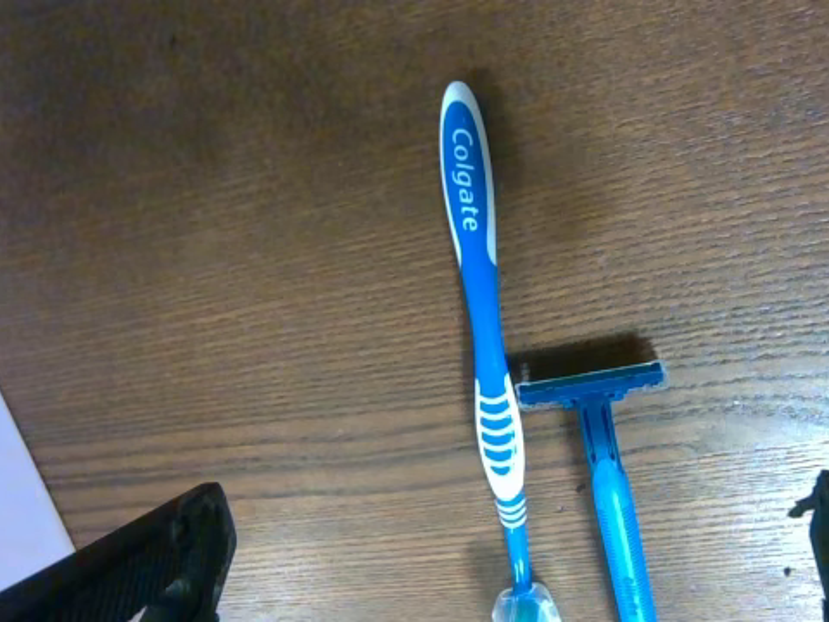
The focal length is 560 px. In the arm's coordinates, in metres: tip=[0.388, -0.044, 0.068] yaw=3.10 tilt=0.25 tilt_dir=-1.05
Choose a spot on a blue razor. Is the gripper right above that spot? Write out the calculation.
Blue razor: pixel (586, 391)
Where the gripper would land: (532, 382)
Gap right in the picture ~ 0.015 m
Gap up in the picture ~ -0.001 m
Picture right, in the arm's axes = (cos(yaw), sin(yaw)) = (cos(3.10), sin(3.10)) = (-0.999, 0.042)
Picture up, in the arm's axes = (-sin(yaw), cos(yaw)) = (-0.042, -0.999)
Move = gap right * picture right + gap up * picture up = 0.015 * (-0.999, 0.042) + (-0.001) * (-0.042, -0.999) = (-0.015, 0.002) m
New position = tip + move = (0.388, -0.044) + (-0.015, 0.002) = (0.373, -0.042) m
Length of the move = sqrt((-0.015)**2 + 0.002**2) = 0.015 m
Lined up (within 0.02 m)? 0.015 < 0.02, so yes
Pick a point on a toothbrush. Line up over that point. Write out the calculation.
Toothbrush: pixel (494, 399)
Where the gripper would land: (532, 382)
Gap right in the picture ~ -0.010 m
Gap up in the picture ~ -0.005 m
Picture right, in the arm's axes = (cos(yaw), sin(yaw)) = (cos(3.10), sin(3.10)) = (-0.999, 0.042)
Picture up, in the arm's axes = (-sin(yaw), cos(yaw)) = (-0.042, -0.999)
Move = gap right * picture right + gap up * picture up = -0.010 * (-0.999, 0.042) + (-0.005) * (-0.042, -0.999) = (0.010, 0.005) m
New position = tip + move = (0.388, -0.044) + (0.010, 0.005) = (0.398, -0.039) m
Length of the move = sqrt(0.010**2 + 0.005**2) = 0.011 m
Already lined up (within 0.02 m)? 0.011 < 0.02, so yes
